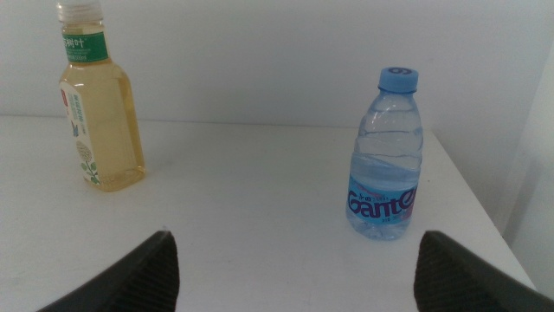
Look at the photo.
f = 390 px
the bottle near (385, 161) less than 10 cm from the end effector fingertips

No.

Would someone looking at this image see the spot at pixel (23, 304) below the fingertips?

Yes.

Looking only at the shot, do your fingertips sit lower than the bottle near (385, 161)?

Yes.

